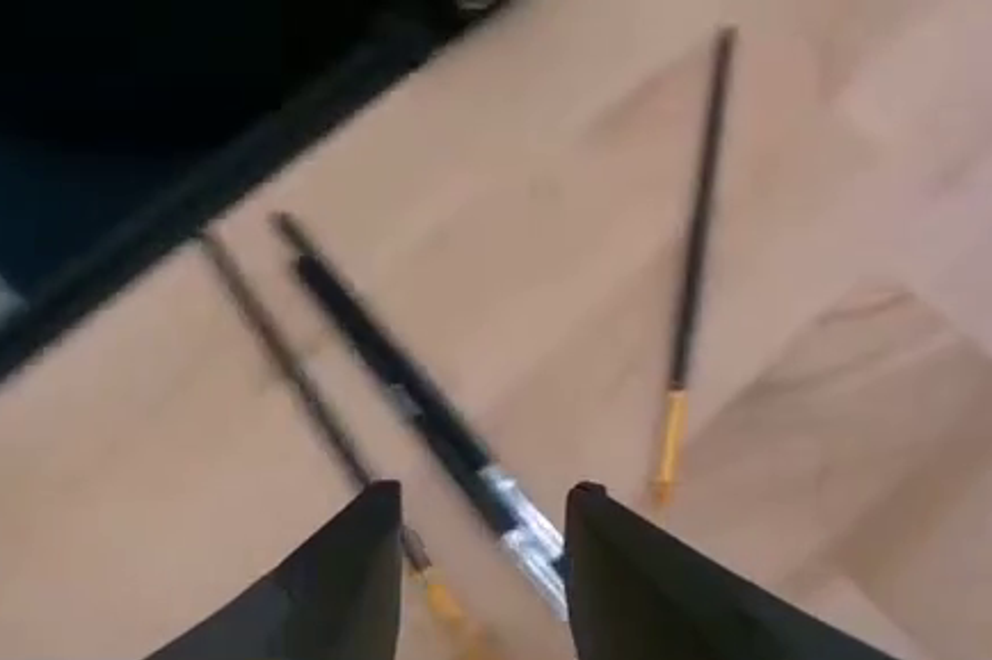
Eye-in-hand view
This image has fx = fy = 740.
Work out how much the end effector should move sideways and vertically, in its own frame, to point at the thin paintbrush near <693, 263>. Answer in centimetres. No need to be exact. Right: 7 cm, then up: 2 cm.
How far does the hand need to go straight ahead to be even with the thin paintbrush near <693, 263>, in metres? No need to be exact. About 0.13 m.
